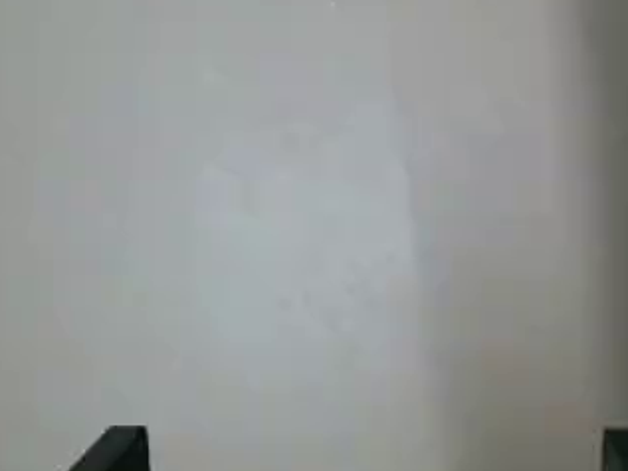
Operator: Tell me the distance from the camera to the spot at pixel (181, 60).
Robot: 0.605 meters or so.
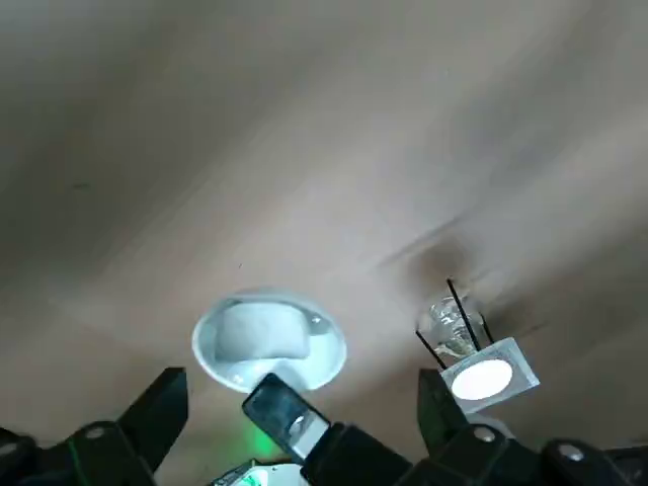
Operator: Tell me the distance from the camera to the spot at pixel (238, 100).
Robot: 0.401 meters or so.
